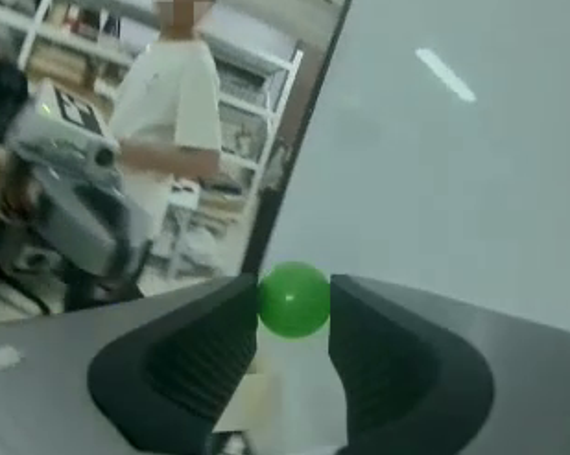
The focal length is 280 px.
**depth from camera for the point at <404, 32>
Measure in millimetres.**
210 millimetres.

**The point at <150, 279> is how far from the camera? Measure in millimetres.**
1930 millimetres.

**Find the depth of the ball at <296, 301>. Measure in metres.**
0.109 metres.

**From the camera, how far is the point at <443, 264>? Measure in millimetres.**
160 millimetres.

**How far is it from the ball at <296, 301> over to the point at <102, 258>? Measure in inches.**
4.3 inches.

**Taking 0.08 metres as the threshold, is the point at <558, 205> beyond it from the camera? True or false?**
True.

